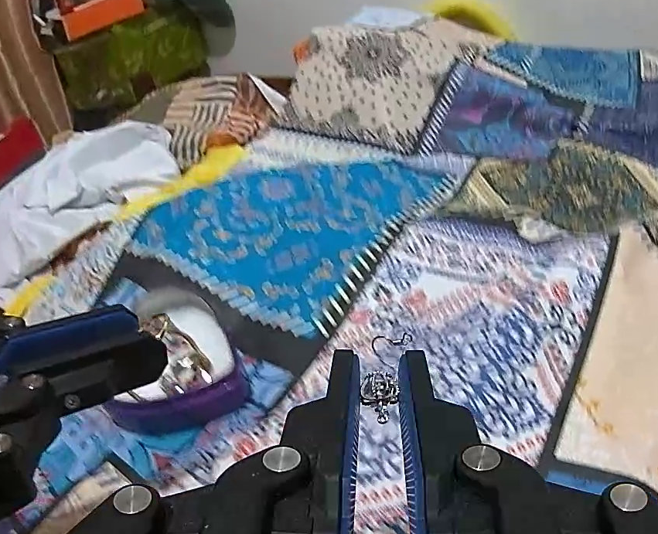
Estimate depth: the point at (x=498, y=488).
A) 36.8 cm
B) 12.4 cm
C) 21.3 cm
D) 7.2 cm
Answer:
D)
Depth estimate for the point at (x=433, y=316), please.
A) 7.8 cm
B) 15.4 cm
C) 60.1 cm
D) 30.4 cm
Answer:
D)
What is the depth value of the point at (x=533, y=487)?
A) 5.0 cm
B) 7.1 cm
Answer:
B)
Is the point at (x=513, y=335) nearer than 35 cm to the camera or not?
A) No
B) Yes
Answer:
B)
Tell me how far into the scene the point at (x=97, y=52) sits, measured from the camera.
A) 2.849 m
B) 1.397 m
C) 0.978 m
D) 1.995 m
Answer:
B)
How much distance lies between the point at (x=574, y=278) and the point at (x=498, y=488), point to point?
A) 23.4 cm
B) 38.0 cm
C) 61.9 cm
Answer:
A)
